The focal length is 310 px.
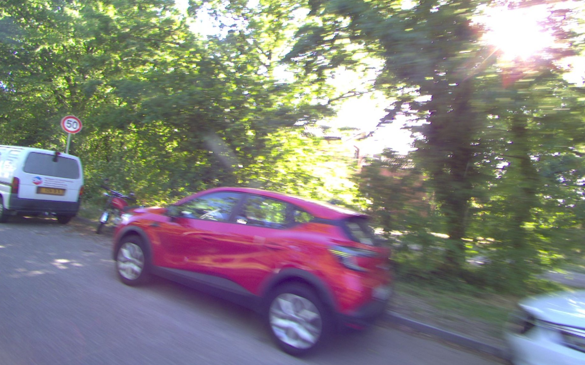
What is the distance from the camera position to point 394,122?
588 centimetres

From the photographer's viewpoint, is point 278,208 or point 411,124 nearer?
point 278,208

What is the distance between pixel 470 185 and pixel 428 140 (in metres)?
1.34

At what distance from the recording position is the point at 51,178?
750 cm

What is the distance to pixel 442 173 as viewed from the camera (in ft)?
23.3

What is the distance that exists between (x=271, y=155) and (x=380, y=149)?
8.72 feet

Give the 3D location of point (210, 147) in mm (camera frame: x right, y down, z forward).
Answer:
(-2227, -910, 8552)

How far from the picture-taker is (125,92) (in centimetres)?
788

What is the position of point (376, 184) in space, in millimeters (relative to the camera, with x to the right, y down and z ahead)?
(1670, 38, 6258)

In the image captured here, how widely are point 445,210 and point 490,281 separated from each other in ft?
5.27

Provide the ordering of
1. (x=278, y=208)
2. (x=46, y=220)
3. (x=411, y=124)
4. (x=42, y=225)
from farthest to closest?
(x=46, y=220) > (x=42, y=225) > (x=411, y=124) > (x=278, y=208)

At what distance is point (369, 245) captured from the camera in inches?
132

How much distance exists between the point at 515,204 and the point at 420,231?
2871 millimetres

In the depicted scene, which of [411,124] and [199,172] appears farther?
[199,172]

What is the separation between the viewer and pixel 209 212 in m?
4.16

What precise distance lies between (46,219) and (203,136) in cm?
502

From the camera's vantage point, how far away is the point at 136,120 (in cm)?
1071

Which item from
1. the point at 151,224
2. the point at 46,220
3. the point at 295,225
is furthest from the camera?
the point at 46,220

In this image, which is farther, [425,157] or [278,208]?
[425,157]

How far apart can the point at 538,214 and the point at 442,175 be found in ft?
7.33

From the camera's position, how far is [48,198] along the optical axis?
7495 millimetres

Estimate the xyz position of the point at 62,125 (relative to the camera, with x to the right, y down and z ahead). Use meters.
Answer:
(-7.93, -1.88, 10.82)

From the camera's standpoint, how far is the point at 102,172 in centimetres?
1176
